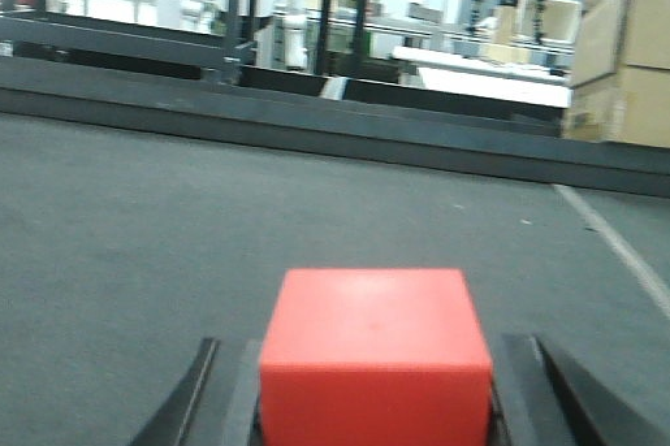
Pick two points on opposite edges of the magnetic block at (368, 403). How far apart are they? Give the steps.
Physical span ≈ 3.4 cm
Opposite edges: (259, 403), (491, 403)
Span in pixels = 491 - 259 = 232 px
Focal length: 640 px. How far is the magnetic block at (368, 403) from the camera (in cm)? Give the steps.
Distance = focal length × physical span / span in pixels = 640 × 3.4 / 232 = 9.4 cm
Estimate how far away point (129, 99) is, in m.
1.05
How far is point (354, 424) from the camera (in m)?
0.10
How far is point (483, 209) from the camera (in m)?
0.92
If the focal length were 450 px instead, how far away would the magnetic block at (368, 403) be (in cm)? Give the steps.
Distance = focal length × physical span / span in pixels = 450 × 3.4 / 232 = 6.6 cm
